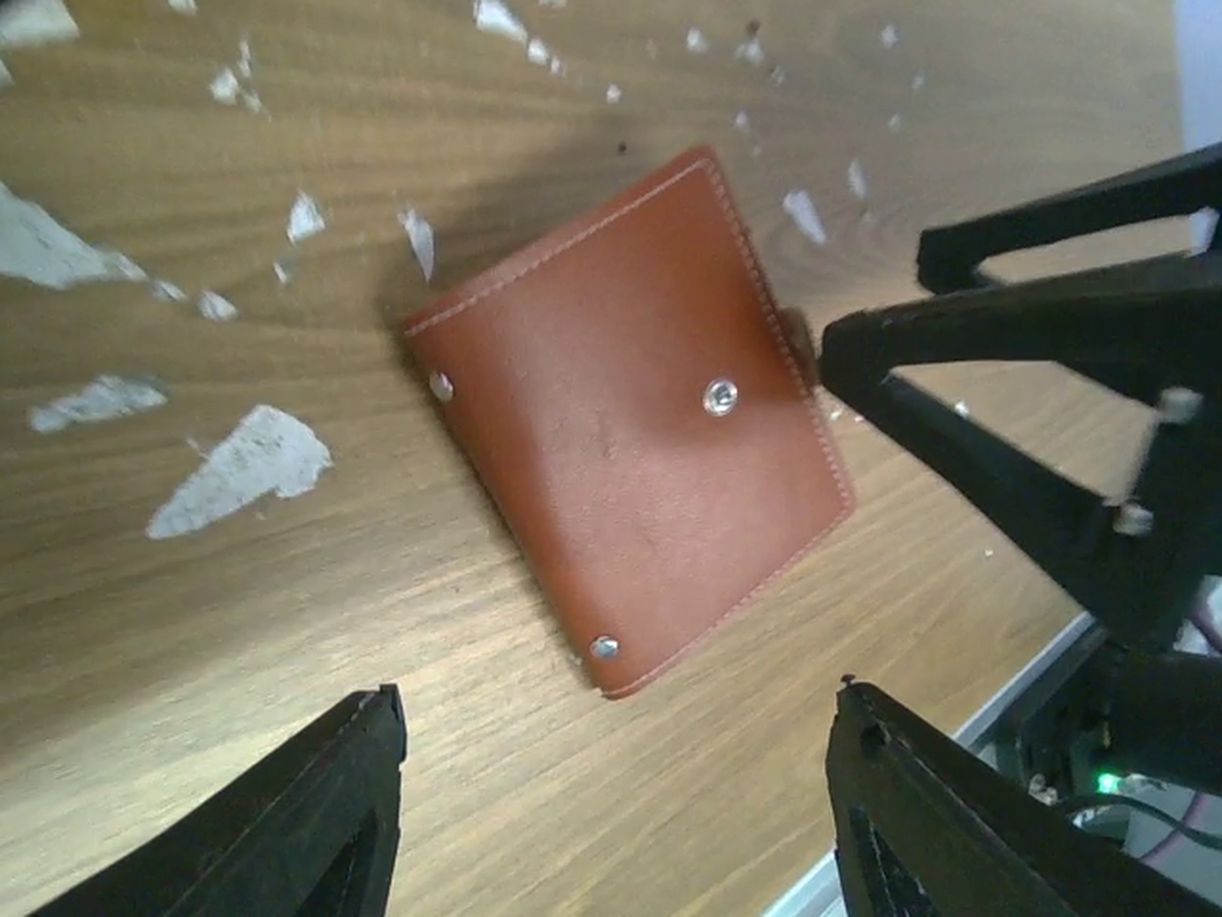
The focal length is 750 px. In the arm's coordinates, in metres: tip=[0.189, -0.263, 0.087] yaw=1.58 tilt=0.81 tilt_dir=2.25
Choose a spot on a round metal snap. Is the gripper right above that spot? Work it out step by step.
Round metal snap: at (722, 392)
Where the gripper would land: (377, 640)
Offset right in the image ≈ 0.072 m
Offset up in the image ≈ 0.053 m
Image right, in the arm's axes = (cos(yaw), sin(yaw)) = (cos(1.58), sin(1.58)) = (-0.009, 1.000)
Image up, in the arm's axes = (-sin(yaw), cos(yaw)) = (-1.000, -0.009)
Move = offset right × image right + offset up × image up = 0.072 × (-0.009, 1.000) + 0.053 × (-1.000, -0.009) = (-0.054, 0.072) m
Goal = tip + move = (0.189, -0.263) + (-0.054, 0.072) = (0.135, -0.191) m
Distance to move = √((-0.054)² + 0.072²) = 0.090 m
Lined up (within 0.02 m)? 0.090 ≥ 0.02, so no
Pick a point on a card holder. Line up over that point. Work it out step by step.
Card holder: at (621, 386)
Where the gripper would land: (377, 640)
Offset right in the image ≈ 0.046 m
Offset up in the image ≈ 0.054 m
Image right, in the arm's axes = (cos(yaw), sin(yaw)) = (cos(1.58), sin(1.58)) = (-0.009, 1.000)
Image up, in the arm's axes = (-sin(yaw), cos(yaw)) = (-1.000, -0.009)
Move = offset right × image right + offset up × image up = 0.046 × (-0.009, 1.000) + 0.054 × (-1.000, -0.009) = (-0.054, 0.046) m
Goal = tip + move = (0.189, -0.263) + (-0.054, 0.046) = (0.135, -0.217) m
Distance to move = √((-0.054)² + 0.046²) = 0.071 m
Lined up before the move (within 0.02 m)? 0.071 ≥ 0.02, so no
